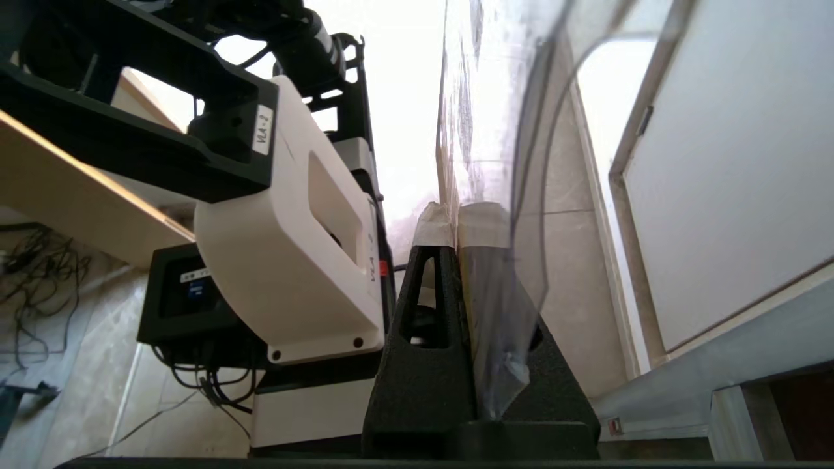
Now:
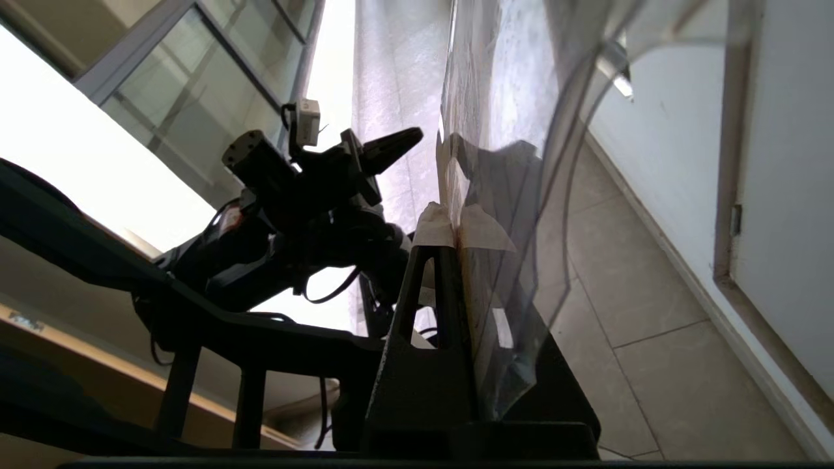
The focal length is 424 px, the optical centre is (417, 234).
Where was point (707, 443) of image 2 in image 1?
[551, 302]
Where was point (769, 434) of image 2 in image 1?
[598, 304]
